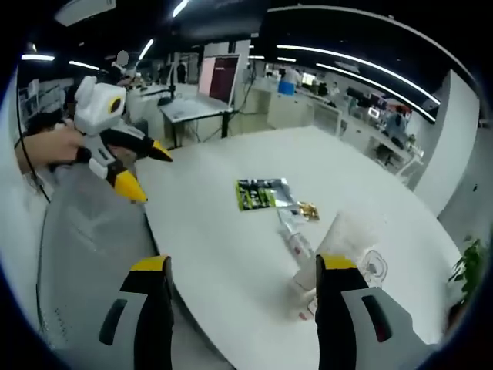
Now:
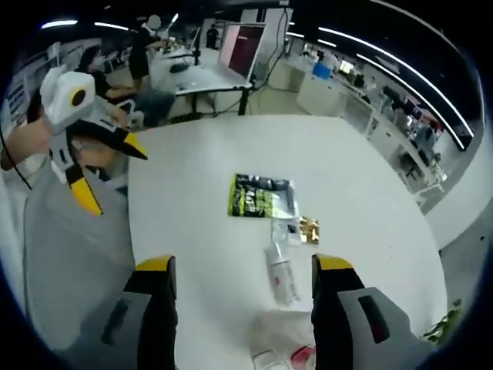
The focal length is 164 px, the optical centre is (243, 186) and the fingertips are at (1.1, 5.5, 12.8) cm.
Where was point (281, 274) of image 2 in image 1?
[297, 244]
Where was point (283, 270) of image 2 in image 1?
[297, 240]
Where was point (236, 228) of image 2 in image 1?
[247, 218]
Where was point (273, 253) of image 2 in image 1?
[286, 232]
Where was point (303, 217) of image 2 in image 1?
[300, 203]
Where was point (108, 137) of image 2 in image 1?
[136, 144]
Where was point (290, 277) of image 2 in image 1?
[307, 244]
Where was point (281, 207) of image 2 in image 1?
[281, 198]
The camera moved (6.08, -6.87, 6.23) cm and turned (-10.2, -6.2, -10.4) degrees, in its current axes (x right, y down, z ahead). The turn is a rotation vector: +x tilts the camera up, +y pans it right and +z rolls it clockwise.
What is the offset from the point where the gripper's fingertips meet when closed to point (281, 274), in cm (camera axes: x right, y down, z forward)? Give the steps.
Same point in image 1: (297, 244)
Lens distortion: too large to triangulate
Depth by eye ≈ 24.4 cm
Right of the camera ≈ 6.4 cm
Down from the camera ≈ 15.1 cm
From the fingertips = (right, down, depth) - fingertips = (6.4, 15.1, 24.4) - (1.1, 5.5, 12.8) = (5.3, 9.6, 11.6) cm
Would closing now pinch that exact spot? no
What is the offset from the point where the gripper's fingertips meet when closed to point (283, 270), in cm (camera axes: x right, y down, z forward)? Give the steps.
Same point in image 1: (297, 240)
Lens distortion: too large to triangulate
Depth by eye ≈ 24.7 cm
Right of the camera ≈ 6.9 cm
Down from the camera ≈ 14.4 cm
From the fingertips = (right, down, depth) - fingertips = (6.9, 14.4, 24.7) - (1.1, 5.5, 12.8) = (5.8, 8.9, 11.9) cm
Would closing now pinch that exact spot? no
